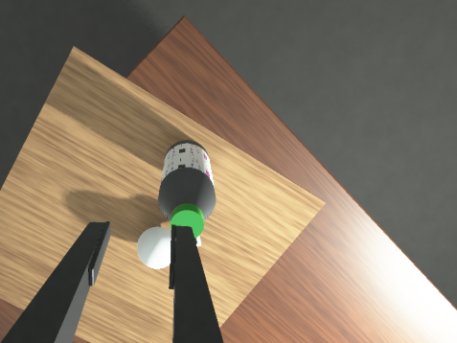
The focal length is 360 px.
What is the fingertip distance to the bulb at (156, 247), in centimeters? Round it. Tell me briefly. Straight-line range from the fingertips to the bulb at (156, 247): 35cm.
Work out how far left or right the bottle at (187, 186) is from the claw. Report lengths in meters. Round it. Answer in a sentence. Compared with the fingertips, the bottle at (187, 186) sits off to the side by 0.02m right.
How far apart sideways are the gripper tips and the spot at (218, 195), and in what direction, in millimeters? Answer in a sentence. In the left-right direction, the spot at (218, 195) is displaced from the claw by 67mm right.
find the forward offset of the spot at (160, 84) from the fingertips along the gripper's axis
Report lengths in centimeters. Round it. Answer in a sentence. The approach depth from the fingertips to the spot at (160, 84) is about 34cm.
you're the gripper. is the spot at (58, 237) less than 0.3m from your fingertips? no
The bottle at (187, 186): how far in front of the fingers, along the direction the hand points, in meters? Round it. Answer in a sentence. Along the tool axis, the bottle at (187, 186) sits beyond the tool tip by 0.21m.
